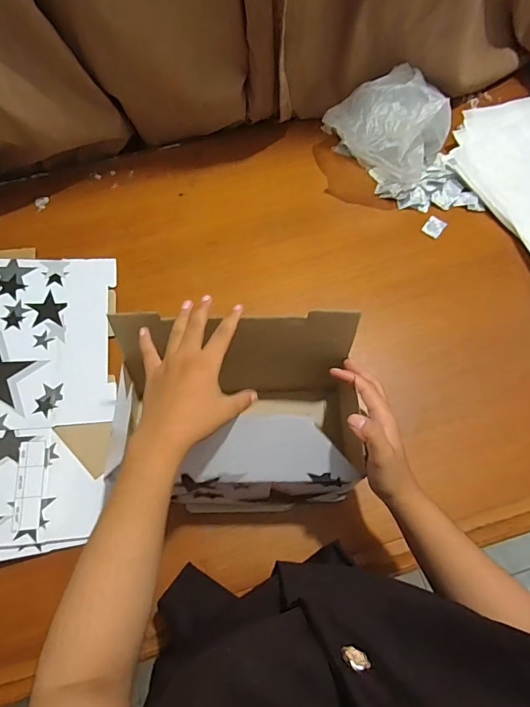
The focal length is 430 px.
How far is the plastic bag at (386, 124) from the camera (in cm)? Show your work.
Endpoints: (356, 88), (432, 162)
True span: about 17.8 cm
Apparent span = sqrt((432 - 356)^2 + (162 - 88)^2) = 106 px
Depth = focal length * true span / apparent span = 430 * 17.8 / 106 = 72.2 cm
